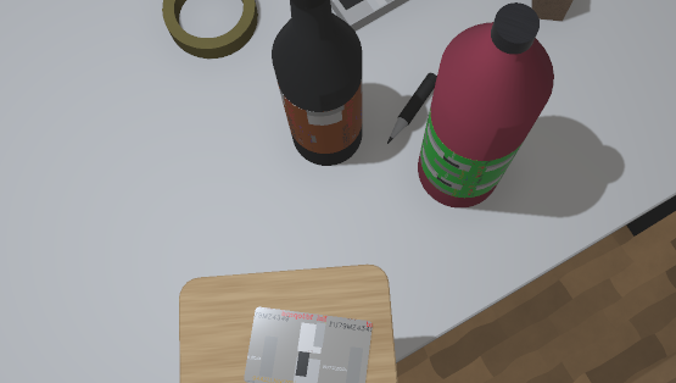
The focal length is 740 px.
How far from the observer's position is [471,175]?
0.662m

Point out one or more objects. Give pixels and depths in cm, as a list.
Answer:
- bottle (318, 70): 59.1 cm

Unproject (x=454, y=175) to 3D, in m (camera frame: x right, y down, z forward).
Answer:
(0.107, -0.015, 0.674)

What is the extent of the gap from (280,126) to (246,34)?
0.359 ft

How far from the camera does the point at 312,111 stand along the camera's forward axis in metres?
0.646

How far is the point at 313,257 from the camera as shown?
763mm

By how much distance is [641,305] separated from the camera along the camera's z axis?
1613 mm

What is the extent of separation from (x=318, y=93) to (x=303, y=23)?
77mm

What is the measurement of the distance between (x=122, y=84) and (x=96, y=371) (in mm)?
306

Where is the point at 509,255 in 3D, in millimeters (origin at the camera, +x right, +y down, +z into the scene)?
(178, 66, 756)

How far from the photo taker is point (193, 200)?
2.573 ft

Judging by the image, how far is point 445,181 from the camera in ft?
2.307

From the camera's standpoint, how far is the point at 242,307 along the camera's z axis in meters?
0.542

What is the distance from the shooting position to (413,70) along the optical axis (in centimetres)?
81.8

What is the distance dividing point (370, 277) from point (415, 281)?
0.712 ft
